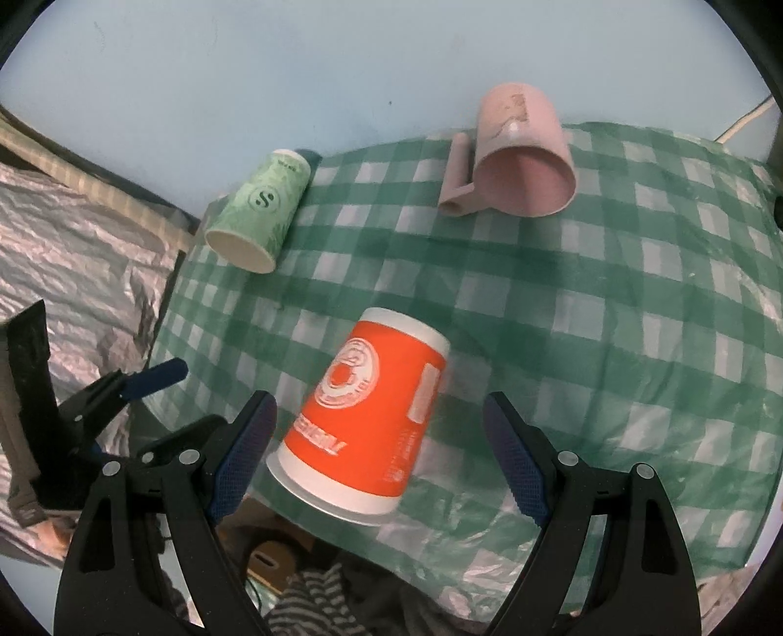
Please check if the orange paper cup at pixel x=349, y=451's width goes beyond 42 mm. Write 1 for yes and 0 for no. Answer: 1
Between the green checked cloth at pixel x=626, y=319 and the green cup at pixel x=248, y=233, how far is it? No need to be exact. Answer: Roughly 31 cm in a straight line.
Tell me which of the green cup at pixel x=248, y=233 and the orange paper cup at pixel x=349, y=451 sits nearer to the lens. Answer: I'd say the orange paper cup.
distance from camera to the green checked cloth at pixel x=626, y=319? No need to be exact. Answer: The camera is 15 cm from the green checked cloth at pixel x=626, y=319.
